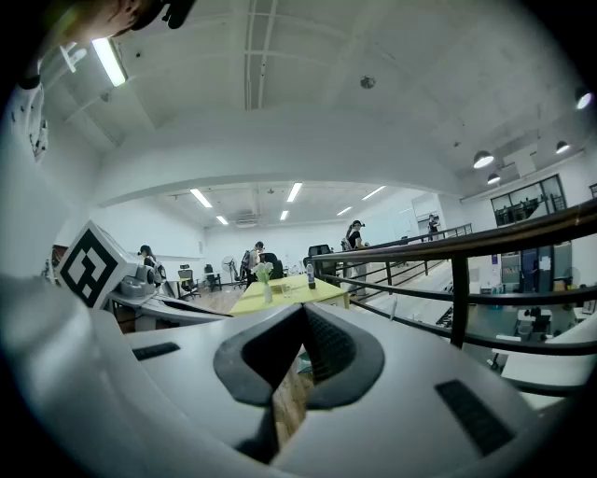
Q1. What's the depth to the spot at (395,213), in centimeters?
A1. 479.6 centimeters

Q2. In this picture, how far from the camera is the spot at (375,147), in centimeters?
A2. 228.3 centimeters

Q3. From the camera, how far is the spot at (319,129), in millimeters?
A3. 2025 millimeters

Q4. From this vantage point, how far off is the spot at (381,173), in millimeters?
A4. 2280 millimeters

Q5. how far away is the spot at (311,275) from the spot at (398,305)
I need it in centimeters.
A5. 172.5 centimeters

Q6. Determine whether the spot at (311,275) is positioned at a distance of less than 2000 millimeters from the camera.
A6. yes

